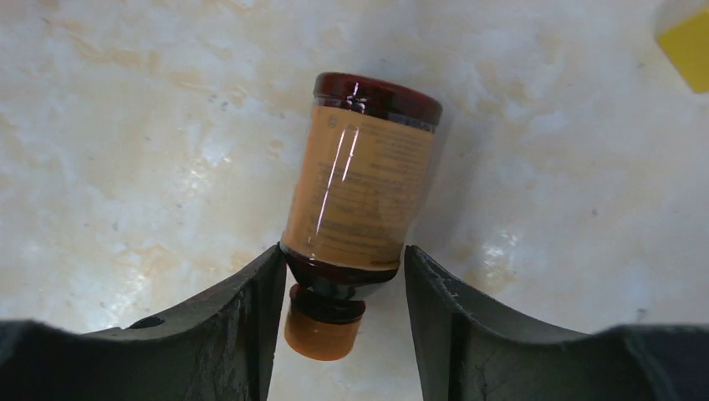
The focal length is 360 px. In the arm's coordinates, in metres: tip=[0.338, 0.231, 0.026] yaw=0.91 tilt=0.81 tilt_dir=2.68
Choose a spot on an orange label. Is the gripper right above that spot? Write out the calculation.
Orange label: pixel (358, 190)
Where the gripper would land: (345, 252)
Offset right in the image ≈ 0.011 m
Offset up in the image ≈ 0.027 m
Image right, in the arm's axes = (cos(yaw), sin(yaw)) = (cos(0.91), sin(0.91)) = (0.614, 0.790)
Image up, in the arm's axes = (-sin(yaw), cos(yaw)) = (-0.790, 0.614)
Move = offset right * image right + offset up * image up = 0.011 * (0.614, 0.790) + 0.027 * (-0.790, 0.614) = (-0.015, 0.025) m
New position = tip + move = (0.338, 0.231) + (-0.015, 0.025) = (0.323, 0.256) m
Length of the move = sqrt((-0.015)^2 + 0.025^2) = 0.029 m
Lined up (within 0.02 m)? 0.029 >= 0.02, so no
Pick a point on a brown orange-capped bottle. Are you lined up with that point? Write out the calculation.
Brown orange-capped bottle: pixel (375, 117)
Where the gripper would land: (345, 252)
Offset right in the image ≈ 0.016 m
Offset up in the image ≈ 0.050 m
Image right, in the arm's axes = (cos(yaw), sin(yaw)) = (cos(0.91), sin(0.91)) = (0.614, 0.790)
Image up, in the arm's axes = (-sin(yaw), cos(yaw)) = (-0.790, 0.614)
Move = offset right * image right + offset up * image up = 0.016 * (0.614, 0.790) + 0.050 * (-0.790, 0.614) = (-0.030, 0.043) m
New position = tip + move = (0.338, 0.231) + (-0.030, 0.043) = (0.308, 0.274) m
Length of the move = sqrt((-0.030)^2 + 0.043^2) = 0.052 m
Lined up (within 0.02 m)? 0.052 >= 0.02, so no
